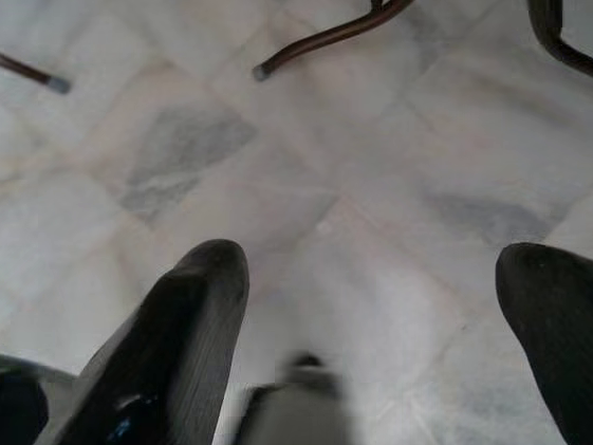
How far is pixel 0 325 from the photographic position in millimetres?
723

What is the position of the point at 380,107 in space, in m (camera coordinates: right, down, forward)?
(0.144, -0.199, 0.735)

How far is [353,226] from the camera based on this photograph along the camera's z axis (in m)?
0.68

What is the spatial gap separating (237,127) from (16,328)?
0.50 m

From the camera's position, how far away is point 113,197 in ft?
2.47

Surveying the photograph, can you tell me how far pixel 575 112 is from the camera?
2.414 feet

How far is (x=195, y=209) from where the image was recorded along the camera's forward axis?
0.72 m

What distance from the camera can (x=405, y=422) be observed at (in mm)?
613

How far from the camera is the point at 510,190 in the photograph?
679mm

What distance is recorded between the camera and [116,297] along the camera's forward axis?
702 mm

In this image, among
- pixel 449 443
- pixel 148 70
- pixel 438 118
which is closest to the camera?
pixel 449 443

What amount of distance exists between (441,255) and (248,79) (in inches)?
18.11

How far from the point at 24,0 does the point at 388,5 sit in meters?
0.74

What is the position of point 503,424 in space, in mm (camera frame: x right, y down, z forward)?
(297, 290, 600)

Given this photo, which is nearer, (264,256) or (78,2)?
(264,256)

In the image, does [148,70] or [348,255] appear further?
[148,70]

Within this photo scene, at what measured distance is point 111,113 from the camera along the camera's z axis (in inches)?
31.99

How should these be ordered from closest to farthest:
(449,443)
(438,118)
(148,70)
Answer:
(449,443) < (438,118) < (148,70)

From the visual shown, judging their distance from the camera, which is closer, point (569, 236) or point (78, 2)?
point (569, 236)

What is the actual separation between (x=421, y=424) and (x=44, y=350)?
60.0cm

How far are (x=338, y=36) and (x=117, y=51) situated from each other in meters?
0.46

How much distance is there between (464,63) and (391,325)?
19.23 inches

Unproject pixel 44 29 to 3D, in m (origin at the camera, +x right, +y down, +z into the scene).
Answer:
(-0.503, -0.387, 0.870)
